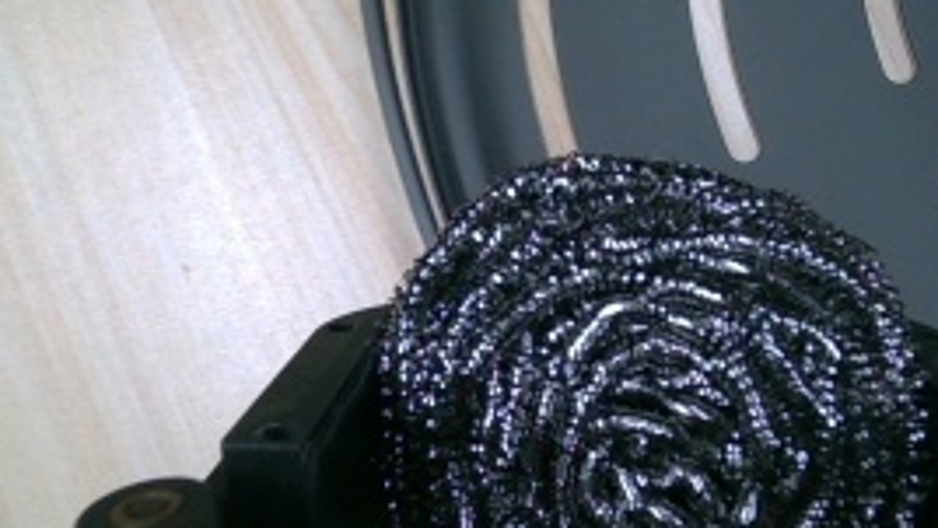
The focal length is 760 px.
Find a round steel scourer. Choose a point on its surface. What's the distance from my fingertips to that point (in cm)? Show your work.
Where the fingertips would meet: pixel (608, 344), depth ≈ 11.2 cm
Round steel scourer: pixel (656, 449), depth ≈ 6.3 cm
Ahead = object depth − fingertip depth = 6.3 − 11.2 = -4.9 cm
Right of the fingertips ≈ 0.0 cm
Down from the fingertips ≈ 0.6 cm
Straight-line distance = √(ahead² + right² + down²) = √((-4.9)² + 0.0² + 0.6²) = 4.9 cm
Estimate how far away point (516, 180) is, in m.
0.069
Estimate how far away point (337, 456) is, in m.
0.070
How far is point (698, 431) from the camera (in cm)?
6.2
